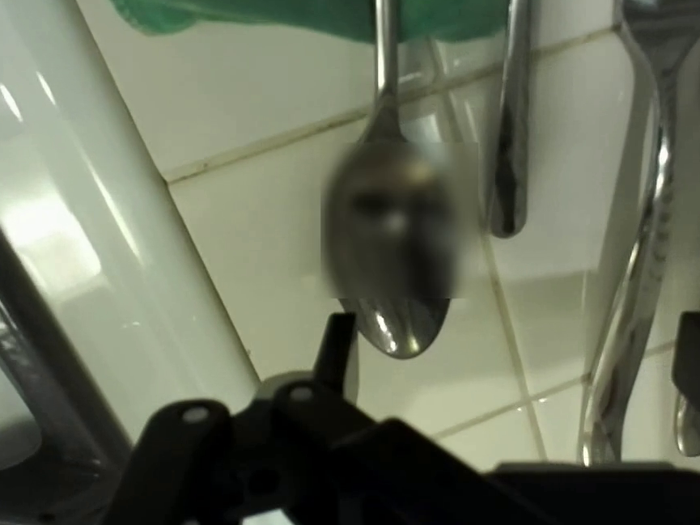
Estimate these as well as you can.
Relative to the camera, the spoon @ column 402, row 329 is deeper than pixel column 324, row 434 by 0.055 metres.
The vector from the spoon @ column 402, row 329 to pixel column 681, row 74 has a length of 0.111 metres.
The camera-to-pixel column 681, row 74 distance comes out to 0.166 metres.
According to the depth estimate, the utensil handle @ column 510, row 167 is 0.168 metres from the camera.
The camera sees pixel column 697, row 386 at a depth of 0.140 metres.
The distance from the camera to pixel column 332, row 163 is 0.164 metres.
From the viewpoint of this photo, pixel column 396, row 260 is 0.150 metres away.
